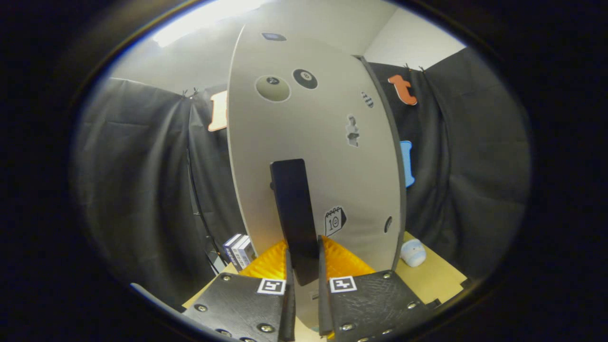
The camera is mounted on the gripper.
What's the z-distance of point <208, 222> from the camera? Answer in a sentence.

Seen from the camera, point <208, 222> lies at a depth of 0.777m.

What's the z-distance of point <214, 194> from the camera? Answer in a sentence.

Seen from the camera, point <214, 194> lies at a depth of 0.782m.

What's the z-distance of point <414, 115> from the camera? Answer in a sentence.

Seen from the camera, point <414, 115> lies at a depth of 0.716m.

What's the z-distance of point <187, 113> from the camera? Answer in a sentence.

Seen from the camera, point <187, 113> lies at a depth of 0.722m.

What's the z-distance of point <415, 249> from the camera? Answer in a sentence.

Seen from the camera, point <415, 249> lies at a depth of 0.512m.

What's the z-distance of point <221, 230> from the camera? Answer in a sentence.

Seen from the camera, point <221, 230> lies at a depth of 0.793m.

